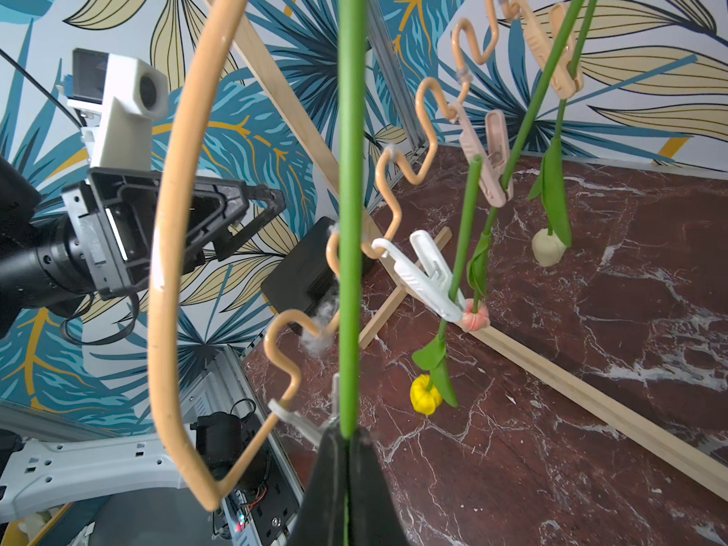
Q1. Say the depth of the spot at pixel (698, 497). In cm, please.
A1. The spot at pixel (698, 497) sits about 31.8 cm away.

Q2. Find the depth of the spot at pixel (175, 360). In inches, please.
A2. 3.0 in, roughly.

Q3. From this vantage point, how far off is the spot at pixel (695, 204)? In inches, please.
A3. The spot at pixel (695, 204) sits about 18.1 in away.

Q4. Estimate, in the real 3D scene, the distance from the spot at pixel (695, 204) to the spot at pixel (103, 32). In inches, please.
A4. About 34.9 in.

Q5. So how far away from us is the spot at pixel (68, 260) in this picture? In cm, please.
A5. Depth: 19.2 cm.

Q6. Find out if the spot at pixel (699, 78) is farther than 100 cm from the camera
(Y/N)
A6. N.

